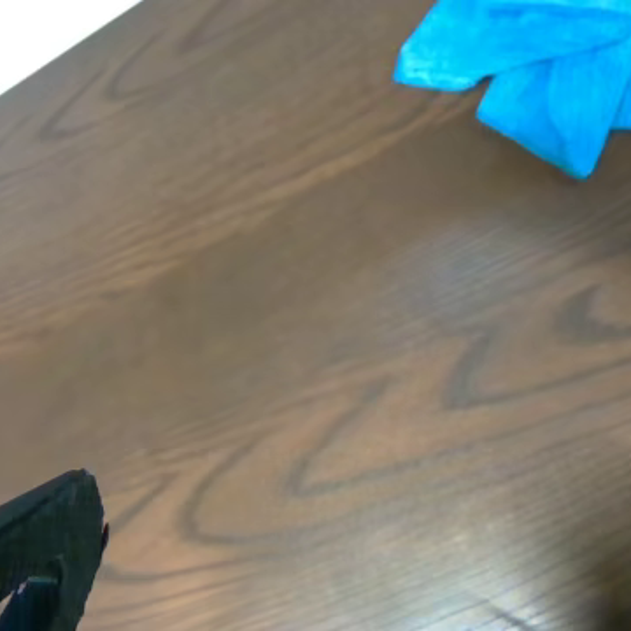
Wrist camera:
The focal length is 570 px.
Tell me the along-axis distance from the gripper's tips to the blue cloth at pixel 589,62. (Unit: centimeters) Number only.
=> 37.4
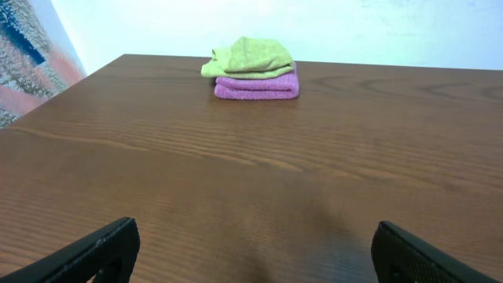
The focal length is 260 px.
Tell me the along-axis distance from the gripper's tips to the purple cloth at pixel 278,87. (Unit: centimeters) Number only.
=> 36.7
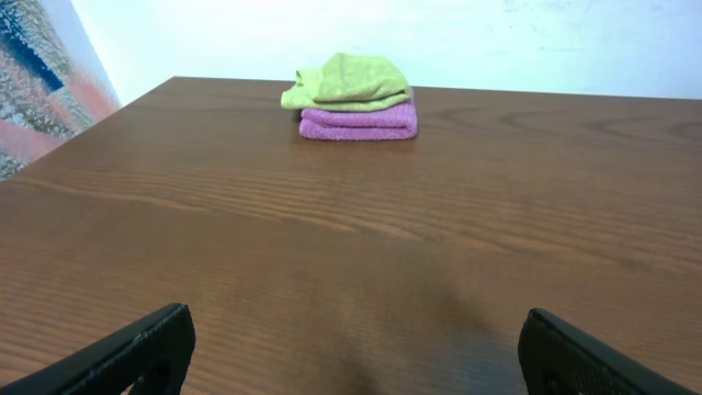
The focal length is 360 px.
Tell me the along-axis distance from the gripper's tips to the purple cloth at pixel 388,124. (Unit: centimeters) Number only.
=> 36.6
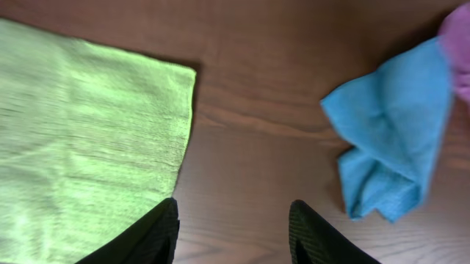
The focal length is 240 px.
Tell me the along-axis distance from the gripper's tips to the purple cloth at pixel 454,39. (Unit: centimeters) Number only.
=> 27.7
